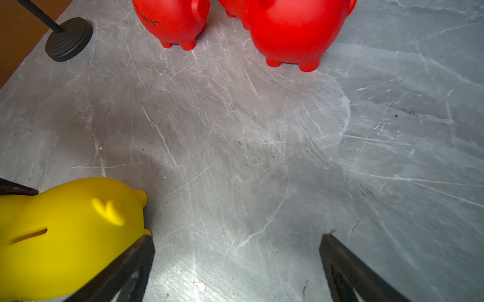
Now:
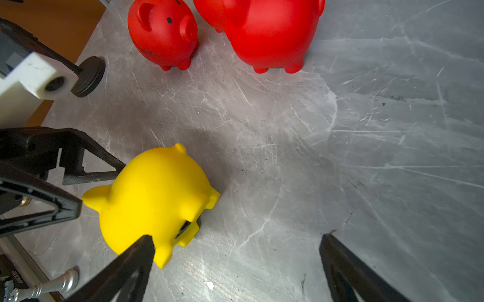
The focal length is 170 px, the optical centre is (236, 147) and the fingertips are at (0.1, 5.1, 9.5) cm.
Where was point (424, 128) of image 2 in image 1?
[432, 144]
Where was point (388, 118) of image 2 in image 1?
[400, 130]
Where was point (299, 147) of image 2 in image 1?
[309, 149]
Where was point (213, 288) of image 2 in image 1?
[204, 289]
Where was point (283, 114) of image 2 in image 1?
[294, 112]
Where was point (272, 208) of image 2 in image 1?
[276, 208]
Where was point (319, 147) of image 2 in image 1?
[329, 151]
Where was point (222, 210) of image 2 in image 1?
[221, 206]
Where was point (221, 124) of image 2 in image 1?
[226, 114]
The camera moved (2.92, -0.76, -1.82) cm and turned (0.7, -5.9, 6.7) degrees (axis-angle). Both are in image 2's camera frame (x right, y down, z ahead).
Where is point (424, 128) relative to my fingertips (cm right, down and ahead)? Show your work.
Match in image 1: (432, 144)
Lens distortion: small
Corrected for the turn = (432, 144) rotated by (-0.7, 5.9, -6.7) degrees = (476, 119)
Disparity in x = 476 - 424 = 52 px
Pixels from centre = 476 - 236 = 240 px
Depth = (focal length × move right - pixels from centre × move ahead) / disparity = (170 × 2.92 - 240 × (-1.82)) / 52 = (496.4 - (-436.8)) / 52 = 933.2 / 52 = 17.9 cm
Right of the camera ≈ 19.8 cm
Down from the camera ≈ -1.8 cm
From the fingertips = (right, down, depth) - fingertips = (19.8, -1.8, 17.9) - (0.1, 5.1, 9.5) = (19.7, -6.9, 8.4) cm
If I closed now, would that point be between the fingertips? no
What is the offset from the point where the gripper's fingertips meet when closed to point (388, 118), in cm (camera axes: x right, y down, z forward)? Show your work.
Match in image 1: (400, 130)
Lens distortion: small
Corrected for the turn = (400, 130) rotated by (-0.7, 5.9, -6.7) degrees = (434, 108)
Disparity in x = 434 - 388 = 46 px
Pixels from centre = 434 - 236 = 198 px
Depth = (focal length × move right - pixels from centre × move ahead) / disparity = (170 × 2.92 - 198 × (-1.82)) / 46 = (496.4 - (-360.36)) / 46 = 856.76 / 46 = 18.6 cm
Right of the camera ≈ 16.7 cm
Down from the camera ≈ -2.9 cm
From the fingertips = (right, down, depth) - fingertips = (16.7, -2.9, 18.6) - (0.1, 5.1, 9.5) = (16.6, -8.0, 9.1) cm
If I closed now, would that point be between the fingertips? no
